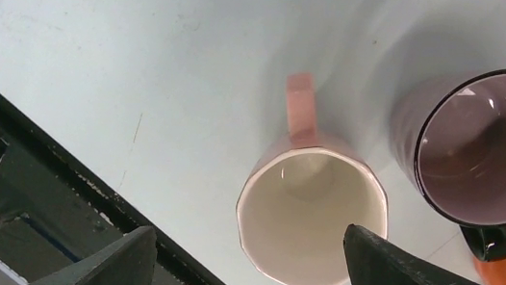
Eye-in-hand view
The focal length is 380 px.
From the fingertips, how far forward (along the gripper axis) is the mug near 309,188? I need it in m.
0.12 m
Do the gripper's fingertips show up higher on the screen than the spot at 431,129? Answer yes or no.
no
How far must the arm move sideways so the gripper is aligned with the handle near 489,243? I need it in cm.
right by 15 cm
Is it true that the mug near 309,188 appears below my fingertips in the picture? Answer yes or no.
no
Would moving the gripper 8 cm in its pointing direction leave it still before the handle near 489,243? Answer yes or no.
no
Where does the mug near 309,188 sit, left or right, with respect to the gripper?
right
